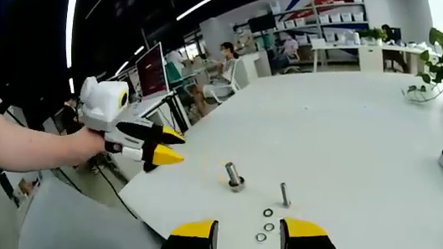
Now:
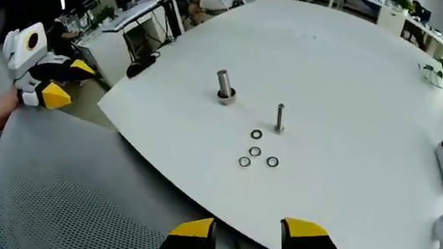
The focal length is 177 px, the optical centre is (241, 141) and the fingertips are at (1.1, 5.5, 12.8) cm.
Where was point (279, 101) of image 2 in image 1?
[281, 179]
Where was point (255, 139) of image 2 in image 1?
[268, 217]
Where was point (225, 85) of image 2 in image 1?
[234, 175]
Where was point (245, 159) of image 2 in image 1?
[261, 235]
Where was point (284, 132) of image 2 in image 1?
[292, 205]
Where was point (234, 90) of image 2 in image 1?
[243, 178]
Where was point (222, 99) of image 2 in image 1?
[233, 187]
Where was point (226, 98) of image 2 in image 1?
[237, 186]
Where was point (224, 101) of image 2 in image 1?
[236, 189]
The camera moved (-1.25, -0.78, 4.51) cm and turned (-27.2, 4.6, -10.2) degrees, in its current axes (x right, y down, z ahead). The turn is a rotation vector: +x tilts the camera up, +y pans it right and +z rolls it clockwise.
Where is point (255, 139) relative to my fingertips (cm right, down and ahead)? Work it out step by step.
In image 1: (268, 217)
Lens distortion: small
Without the rotation = (268, 217) rotated by (27.2, -4.6, 10.2) degrees = (246, 131)
Disparity in x = 246 - 255 = -9 px, too small to triangulate
Estimated depth ≈ 28.8 cm
Right of the camera = (x - centre x) × depth / focal length = (255 - 241) × 28.8 / 177 = 2.3 cm
Down from the camera = (y - centre y) × depth / focal length = (139 - 141) × 28.8 / 177 = -0.3 cm
Offset = (right, down, depth) - fingertips = (2.3, -0.3, 28.8) - (1.1, 5.5, 12.8) = (1.2, -5.8, 16.0) cm
Between the fingers? no
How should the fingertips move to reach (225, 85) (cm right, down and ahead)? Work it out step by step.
In image 1: (234, 175)
Lens distortion: small
Without the rotation = (234, 175) rotated by (27.2, -4.6, 10.2) degrees = (221, 86)
Disparity in x = 221 - 225 = -4 px, too small to triangulate
Estimated depth ≈ 30.6 cm
Right of the camera ≈ -2.8 cm
Down from the camera ≈ -10.1 cm
Offset = (right, down, depth) - fingertips = (-2.8, -10.1, 30.6) - (1.1, 5.5, 12.8) = (-3.9, -15.6, 17.8) cm
Between the fingers? no
